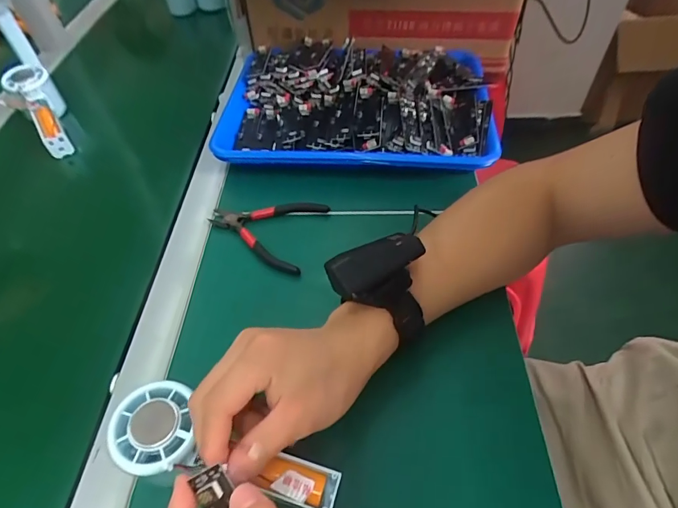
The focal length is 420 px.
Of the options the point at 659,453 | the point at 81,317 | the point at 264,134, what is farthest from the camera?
the point at 81,317

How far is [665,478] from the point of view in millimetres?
401

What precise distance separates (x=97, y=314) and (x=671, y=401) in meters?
0.83

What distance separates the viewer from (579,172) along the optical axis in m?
0.34

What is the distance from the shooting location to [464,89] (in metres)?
0.55

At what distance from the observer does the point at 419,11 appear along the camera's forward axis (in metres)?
0.60

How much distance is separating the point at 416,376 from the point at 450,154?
0.820 ft

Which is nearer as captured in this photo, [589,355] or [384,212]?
[384,212]

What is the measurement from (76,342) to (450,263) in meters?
0.66

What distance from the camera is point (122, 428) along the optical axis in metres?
0.27

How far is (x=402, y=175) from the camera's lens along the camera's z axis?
19.26 inches

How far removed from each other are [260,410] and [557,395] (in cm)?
38.3

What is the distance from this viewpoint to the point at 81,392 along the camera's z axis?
0.71 m

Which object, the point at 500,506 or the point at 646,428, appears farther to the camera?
the point at 646,428

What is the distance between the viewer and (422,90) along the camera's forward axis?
0.53 m

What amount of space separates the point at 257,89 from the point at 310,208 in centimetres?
22.0

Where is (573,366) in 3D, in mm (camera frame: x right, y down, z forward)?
(289, 139, 518)

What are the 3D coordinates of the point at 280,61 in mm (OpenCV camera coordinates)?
(-84, -273, 597)

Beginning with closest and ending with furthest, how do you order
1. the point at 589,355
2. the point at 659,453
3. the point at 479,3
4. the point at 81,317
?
1. the point at 659,453
2. the point at 479,3
3. the point at 81,317
4. the point at 589,355

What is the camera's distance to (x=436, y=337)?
34.9 cm

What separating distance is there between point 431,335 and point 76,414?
657mm

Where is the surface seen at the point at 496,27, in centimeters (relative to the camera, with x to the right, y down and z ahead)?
(22.0, -31.7, 58.7)

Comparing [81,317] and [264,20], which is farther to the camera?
[81,317]
